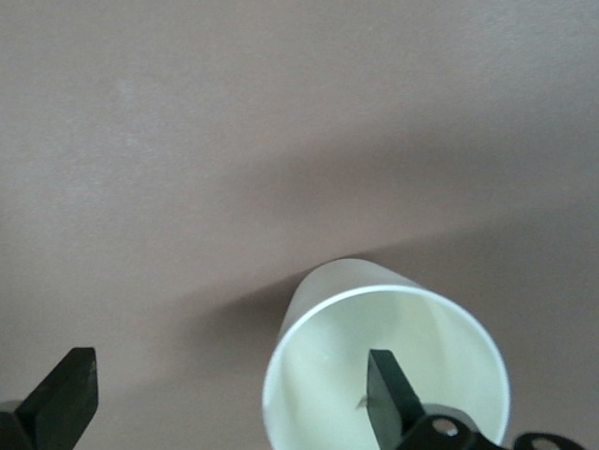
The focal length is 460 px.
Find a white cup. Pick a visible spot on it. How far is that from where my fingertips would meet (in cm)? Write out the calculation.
Where the fingertips would meet: pixel (232, 375), depth ≈ 16.4 cm
White cup: pixel (354, 308), depth ≈ 22.4 cm
Ahead = object depth - fingertip depth = 22.4 - 16.4 = 6.0 cm
Right of the fingertips ≈ 5.6 cm
Down from the fingertips ≈ -1.0 cm
Distance = √(ahead² + right² + down²) = √(6.0² + 5.6² + (-1.0)²) = 8.3 cm
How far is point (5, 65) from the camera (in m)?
0.221
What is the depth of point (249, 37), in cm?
21.5
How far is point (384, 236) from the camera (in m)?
0.221
